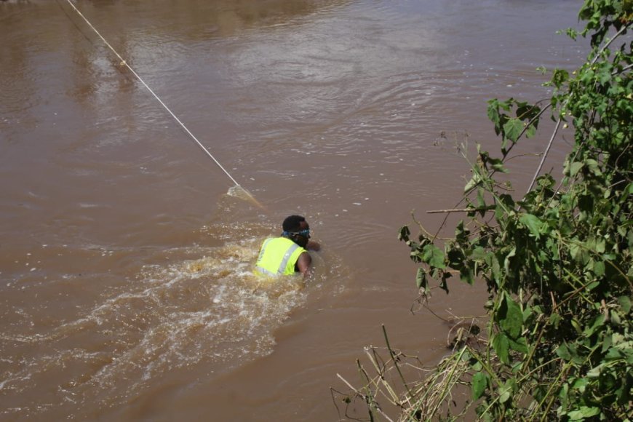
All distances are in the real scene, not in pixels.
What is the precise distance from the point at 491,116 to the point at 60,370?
3686 millimetres

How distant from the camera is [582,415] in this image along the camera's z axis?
2.41 metres

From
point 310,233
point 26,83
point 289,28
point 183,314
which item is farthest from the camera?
point 289,28

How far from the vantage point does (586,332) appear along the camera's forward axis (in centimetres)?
261

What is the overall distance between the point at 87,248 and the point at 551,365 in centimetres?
489

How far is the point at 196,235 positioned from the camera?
6656 millimetres

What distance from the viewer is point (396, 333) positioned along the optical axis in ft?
16.8

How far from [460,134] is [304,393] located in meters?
4.89

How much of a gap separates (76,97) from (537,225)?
951 cm

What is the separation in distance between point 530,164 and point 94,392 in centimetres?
560

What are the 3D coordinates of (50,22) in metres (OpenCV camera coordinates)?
(-6.14, -4.34, 14.66)

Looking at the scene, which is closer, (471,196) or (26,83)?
(471,196)

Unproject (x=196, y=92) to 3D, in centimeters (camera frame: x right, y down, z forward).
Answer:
(-199, -195, 1048)

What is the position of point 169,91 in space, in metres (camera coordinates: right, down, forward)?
(-2.44, -1.99, 10.57)

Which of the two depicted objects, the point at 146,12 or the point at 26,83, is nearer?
the point at 26,83

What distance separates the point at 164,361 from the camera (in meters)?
4.89

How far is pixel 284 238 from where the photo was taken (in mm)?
5742

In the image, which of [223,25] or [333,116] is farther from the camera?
[223,25]

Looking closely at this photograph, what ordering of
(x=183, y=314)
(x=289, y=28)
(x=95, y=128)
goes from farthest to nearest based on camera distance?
(x=289, y=28) > (x=95, y=128) > (x=183, y=314)

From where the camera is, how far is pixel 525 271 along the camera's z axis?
2.60 metres

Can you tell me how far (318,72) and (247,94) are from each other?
5.03ft

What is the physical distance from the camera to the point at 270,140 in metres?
8.69

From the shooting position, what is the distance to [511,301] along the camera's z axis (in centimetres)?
242
